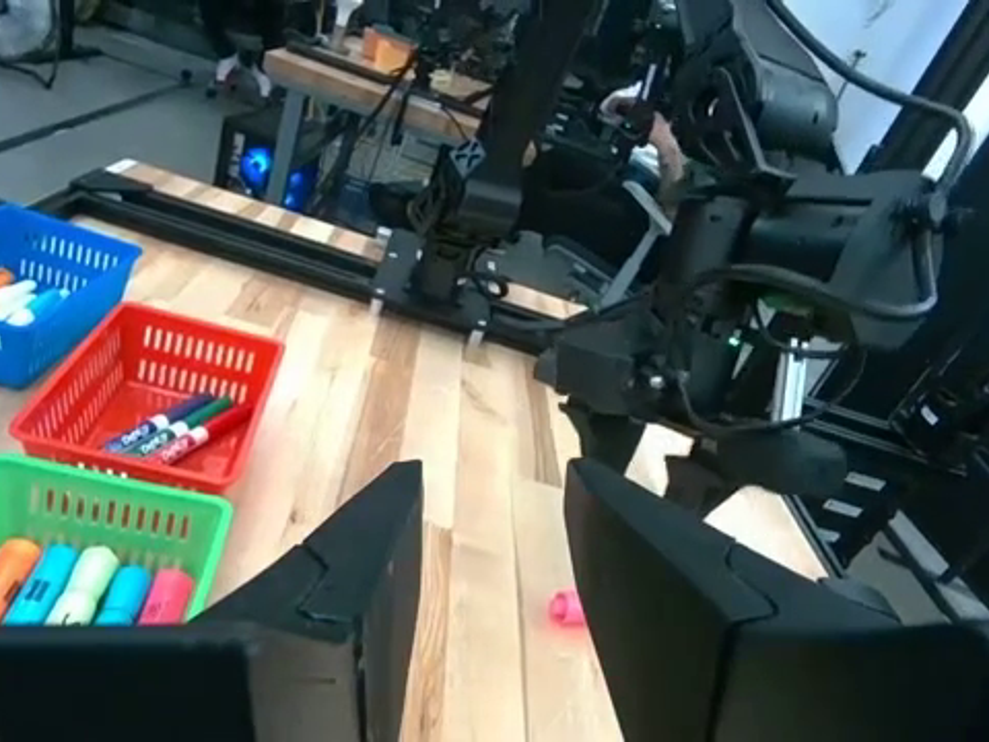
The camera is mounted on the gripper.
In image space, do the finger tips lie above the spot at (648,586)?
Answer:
Yes.
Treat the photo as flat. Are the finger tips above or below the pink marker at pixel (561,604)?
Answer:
Above.
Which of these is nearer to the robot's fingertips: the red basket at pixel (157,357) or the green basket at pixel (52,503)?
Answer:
The green basket.
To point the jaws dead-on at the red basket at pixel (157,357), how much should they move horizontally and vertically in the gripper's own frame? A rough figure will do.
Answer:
Left 21 centimeters, then down 9 centimeters.
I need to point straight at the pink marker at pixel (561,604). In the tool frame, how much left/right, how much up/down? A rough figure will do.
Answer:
Right 6 centimeters, then down 21 centimeters.
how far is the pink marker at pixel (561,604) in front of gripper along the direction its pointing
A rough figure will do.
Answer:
24 centimeters.
